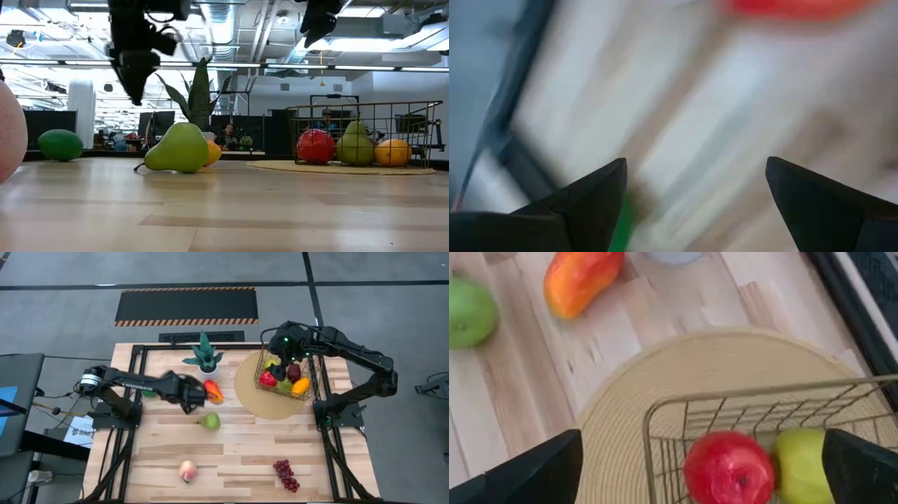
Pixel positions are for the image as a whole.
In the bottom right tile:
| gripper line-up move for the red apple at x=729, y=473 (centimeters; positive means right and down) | (+3.9, +12.3) |
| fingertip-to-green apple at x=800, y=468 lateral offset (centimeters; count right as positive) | +10.2 |
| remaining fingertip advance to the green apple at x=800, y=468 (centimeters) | 17.2 |
